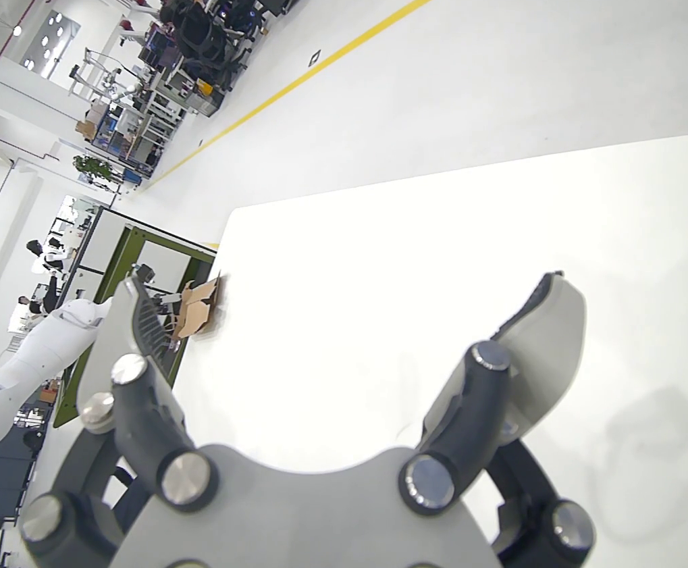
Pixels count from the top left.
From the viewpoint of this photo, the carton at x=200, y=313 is 693 mm away.
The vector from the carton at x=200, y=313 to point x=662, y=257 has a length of 729 mm.
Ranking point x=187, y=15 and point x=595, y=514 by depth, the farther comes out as point x=187, y=15.
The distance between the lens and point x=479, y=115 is 1102 mm.
